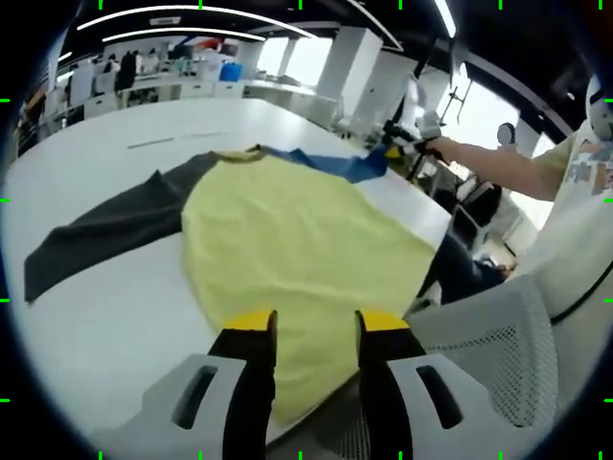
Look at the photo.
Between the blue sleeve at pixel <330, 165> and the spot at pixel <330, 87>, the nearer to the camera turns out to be the blue sleeve at pixel <330, 165>.
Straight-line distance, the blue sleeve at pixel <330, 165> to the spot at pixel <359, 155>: 21.8 cm.
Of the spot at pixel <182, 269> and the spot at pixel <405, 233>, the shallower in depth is the spot at pixel <182, 269>.
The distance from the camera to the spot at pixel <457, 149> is 37.8 cm.
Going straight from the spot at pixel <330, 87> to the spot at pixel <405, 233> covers 416.9 cm.
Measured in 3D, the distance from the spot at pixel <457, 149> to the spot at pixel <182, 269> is 57.1 cm.
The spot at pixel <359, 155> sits 64.7 cm from the camera.
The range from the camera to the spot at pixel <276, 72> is 431.7 cm.
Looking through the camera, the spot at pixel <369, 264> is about 26.6 cm away.
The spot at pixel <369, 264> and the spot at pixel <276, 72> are 596.3 cm apart.
